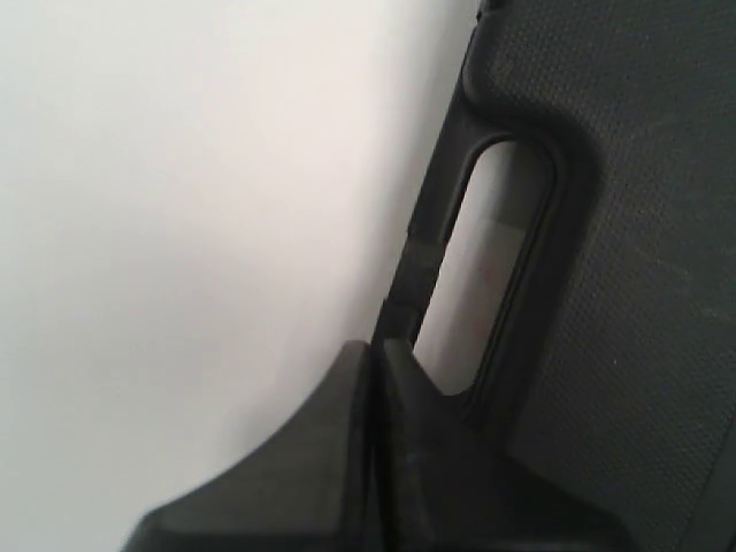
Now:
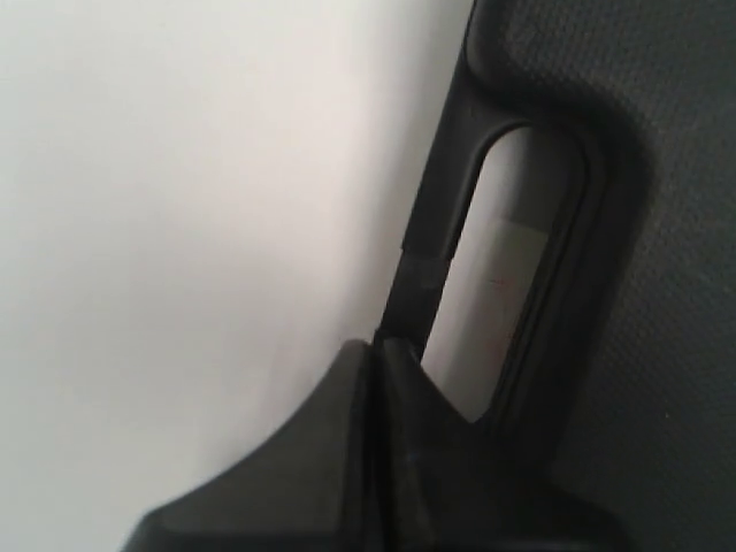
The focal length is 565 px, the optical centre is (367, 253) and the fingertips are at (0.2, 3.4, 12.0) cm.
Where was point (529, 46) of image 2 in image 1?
[508, 76]
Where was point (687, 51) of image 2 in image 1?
[625, 81]
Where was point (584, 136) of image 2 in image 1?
[551, 145]
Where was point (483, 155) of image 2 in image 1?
[473, 162]
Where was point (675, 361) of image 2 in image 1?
[621, 318]
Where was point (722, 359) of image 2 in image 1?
[658, 316]
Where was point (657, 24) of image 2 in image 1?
[603, 61]
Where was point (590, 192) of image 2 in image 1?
[555, 189]
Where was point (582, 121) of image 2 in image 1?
[549, 134]
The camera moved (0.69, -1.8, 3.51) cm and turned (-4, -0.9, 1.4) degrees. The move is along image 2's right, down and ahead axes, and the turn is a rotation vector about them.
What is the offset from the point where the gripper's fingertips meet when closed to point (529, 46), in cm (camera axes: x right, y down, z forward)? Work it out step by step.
In image 1: (508, 76)
Lens distortion: small
Corrected for the turn = (508, 76) rotated by (4, 0.9, -1.4) degrees = (516, 27)
Parallax in y = 27 - 46 = -19 px
Pixels from centre = 27 - 253 = -226 px
Depth = (focal length * move down - pixels from centre * move ahead) / parallax = (565 * (-1.8) - (-226) * 3.51) / (-19) = (-1017 - (-793.26)) / (-19) = -223.74 / (-19) = 11.8 cm
Right of the camera = (x - centre x) * depth / focal length = (529 - 367) * 11.8 / 565 = 3.4 cm
Down from the camera = (y - centre y) * depth / focal length = (46 - 253) * 11.8 / 565 = -4.3 cm
Offset = (right, down, depth) - fingertips = (3.4, -4.3, 11.8) - (0.2, 3.4, 12.0) = (3.2, -7.7, -0.2) cm
Between the fingers? no
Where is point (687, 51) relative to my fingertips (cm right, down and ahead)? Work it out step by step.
In image 1: (625, 81)
Lens distortion: small
Corrected for the turn = (625, 81) rotated by (4, 0.9, -1.4) degrees = (637, 29)
Parallax in x = 637 - 687 = -50 px
Pixels from centre = 637 - 367 = 270 px
Depth = (focal length * move right - pixels from centre * move ahead) / parallax = (565 * 0.69 - 270 * 3.51) / (-50) = (389.85 - 947.7) / (-50) = -557.85 / (-50) = 11.2 cm
Right of the camera = (x - centre x) * depth / focal length = (687 - 367) * 11.2 / 565 = 6.3 cm
Down from the camera = (y - centre y) * depth / focal length = (51 - 253) * 11.2 / 565 = -4.0 cm
Offset = (right, down, depth) - fingertips = (6.3, -4.0, 11.2) - (0.2, 3.4, 12.0) = (6.1, -7.4, -0.8) cm
Between the fingers? no
